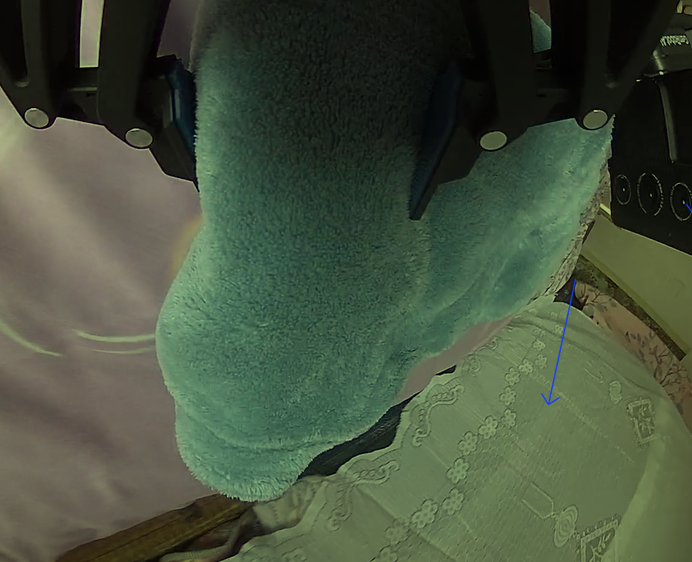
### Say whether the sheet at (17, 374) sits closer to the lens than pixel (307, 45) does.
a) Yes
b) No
b

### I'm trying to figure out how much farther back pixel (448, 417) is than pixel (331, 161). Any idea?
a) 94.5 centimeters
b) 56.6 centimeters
b

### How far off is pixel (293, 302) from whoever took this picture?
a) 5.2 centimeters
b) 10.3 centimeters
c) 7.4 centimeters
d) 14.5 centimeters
b

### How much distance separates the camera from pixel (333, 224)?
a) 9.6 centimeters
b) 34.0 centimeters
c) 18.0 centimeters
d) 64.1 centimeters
a

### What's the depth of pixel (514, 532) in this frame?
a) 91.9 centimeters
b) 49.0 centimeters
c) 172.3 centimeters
b

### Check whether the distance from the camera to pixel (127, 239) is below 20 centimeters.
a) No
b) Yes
b

